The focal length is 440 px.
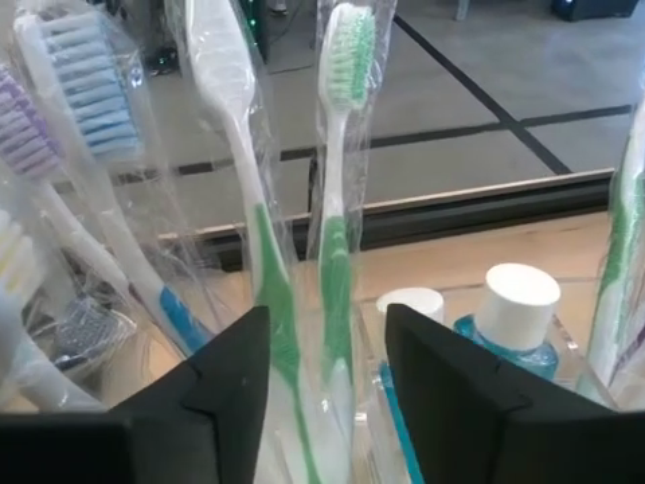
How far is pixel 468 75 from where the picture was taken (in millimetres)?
2596

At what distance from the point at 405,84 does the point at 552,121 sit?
31.51 inches

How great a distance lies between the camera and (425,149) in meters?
2.041

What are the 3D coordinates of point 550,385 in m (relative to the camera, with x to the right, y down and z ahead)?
(0.035, 0.022, 0.068)

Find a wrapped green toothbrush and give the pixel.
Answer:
[337,202]

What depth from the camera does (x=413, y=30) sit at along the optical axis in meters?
3.154

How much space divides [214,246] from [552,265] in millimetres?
215

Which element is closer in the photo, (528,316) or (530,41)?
(528,316)

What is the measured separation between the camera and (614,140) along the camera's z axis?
208.6 cm

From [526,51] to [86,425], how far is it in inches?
130.62

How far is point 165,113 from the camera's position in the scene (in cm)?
233.3

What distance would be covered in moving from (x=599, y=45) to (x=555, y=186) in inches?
128.79

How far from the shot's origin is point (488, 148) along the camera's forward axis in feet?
6.705

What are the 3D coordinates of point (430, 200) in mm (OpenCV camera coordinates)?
(73, -28, 302)

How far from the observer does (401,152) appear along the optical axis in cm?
202.4

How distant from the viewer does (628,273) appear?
0.158m

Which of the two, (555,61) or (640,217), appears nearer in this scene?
(640,217)

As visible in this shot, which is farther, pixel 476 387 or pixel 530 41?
pixel 530 41
